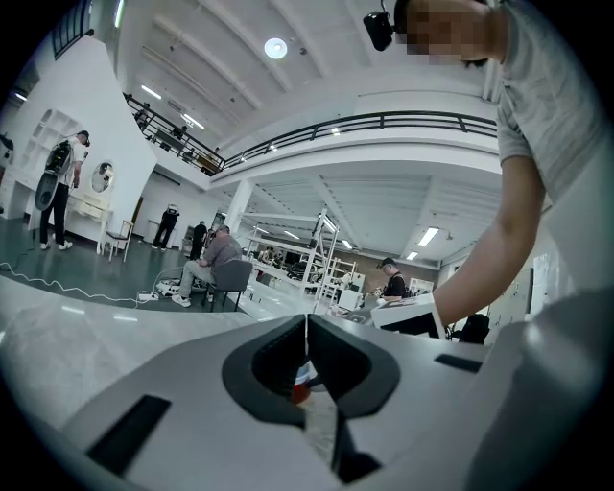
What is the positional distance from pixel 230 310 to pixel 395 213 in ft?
11.93

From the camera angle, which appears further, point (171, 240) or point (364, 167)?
point (171, 240)

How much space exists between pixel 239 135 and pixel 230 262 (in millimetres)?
5626

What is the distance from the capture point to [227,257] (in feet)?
5.04

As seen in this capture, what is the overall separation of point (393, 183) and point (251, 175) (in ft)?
8.81

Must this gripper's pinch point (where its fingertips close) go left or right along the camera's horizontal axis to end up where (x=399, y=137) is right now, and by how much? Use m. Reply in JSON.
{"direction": "right", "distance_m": 1.090}

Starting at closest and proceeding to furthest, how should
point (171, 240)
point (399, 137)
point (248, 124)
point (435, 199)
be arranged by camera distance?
1. point (399, 137)
2. point (435, 199)
3. point (171, 240)
4. point (248, 124)

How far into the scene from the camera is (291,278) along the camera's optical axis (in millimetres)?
1836

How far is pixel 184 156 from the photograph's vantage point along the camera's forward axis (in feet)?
11.20

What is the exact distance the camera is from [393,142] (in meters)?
1.38

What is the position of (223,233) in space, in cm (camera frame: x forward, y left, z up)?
(168.7, 103.6, 12.3)

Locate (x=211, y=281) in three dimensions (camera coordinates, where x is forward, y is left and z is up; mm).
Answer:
(1506, 1101, -451)

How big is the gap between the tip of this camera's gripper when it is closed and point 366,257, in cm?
536.6

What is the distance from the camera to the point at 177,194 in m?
3.74

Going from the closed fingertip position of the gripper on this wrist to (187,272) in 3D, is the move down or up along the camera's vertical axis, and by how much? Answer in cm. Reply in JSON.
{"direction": "down", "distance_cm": 30.6}

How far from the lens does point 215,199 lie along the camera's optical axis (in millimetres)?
4761

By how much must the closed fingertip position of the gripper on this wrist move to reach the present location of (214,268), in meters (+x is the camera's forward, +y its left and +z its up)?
(1.349, 1.024, -0.236)

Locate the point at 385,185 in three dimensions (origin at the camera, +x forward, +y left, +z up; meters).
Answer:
(2.197, -1.366, 0.988)

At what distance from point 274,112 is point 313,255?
16.517 ft

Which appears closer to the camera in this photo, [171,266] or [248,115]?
[171,266]

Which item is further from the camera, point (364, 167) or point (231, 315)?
point (364, 167)

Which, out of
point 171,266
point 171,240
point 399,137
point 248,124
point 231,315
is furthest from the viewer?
point 248,124

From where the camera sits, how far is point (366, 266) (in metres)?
4.92

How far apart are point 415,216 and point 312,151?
2.52m

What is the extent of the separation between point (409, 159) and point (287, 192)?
2.86m

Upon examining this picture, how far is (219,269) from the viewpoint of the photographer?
141.0cm

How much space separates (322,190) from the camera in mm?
2767
